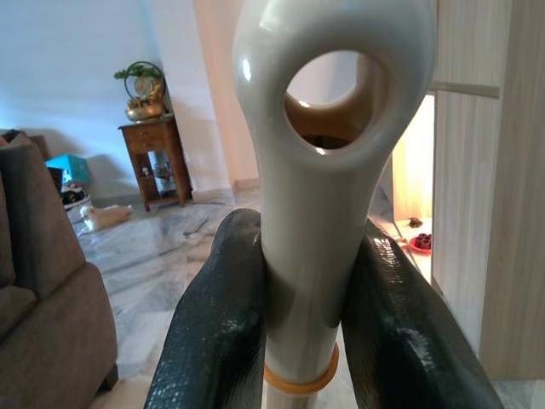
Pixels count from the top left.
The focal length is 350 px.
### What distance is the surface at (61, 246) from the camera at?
It's about 89.8 centimeters away.

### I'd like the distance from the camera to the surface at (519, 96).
That's 66.9 centimeters.

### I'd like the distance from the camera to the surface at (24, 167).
It's 83.4 centimeters away.

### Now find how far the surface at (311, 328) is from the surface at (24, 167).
Close to 97.8 centimeters.

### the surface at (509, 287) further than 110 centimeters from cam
no

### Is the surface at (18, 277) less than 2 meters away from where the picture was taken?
yes

